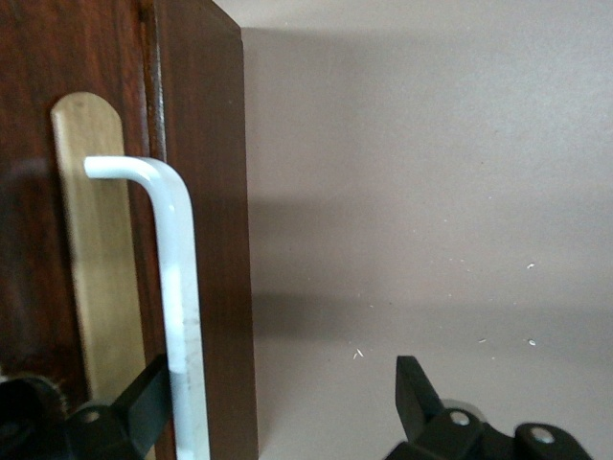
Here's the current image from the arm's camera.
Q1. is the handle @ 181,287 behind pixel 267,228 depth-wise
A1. no

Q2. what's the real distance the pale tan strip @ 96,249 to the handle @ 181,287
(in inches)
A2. about 1.4 inches

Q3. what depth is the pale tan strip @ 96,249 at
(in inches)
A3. about 5.3 inches

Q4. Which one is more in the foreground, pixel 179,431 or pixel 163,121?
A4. pixel 179,431

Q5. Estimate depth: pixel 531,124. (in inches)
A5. about 9.1 inches

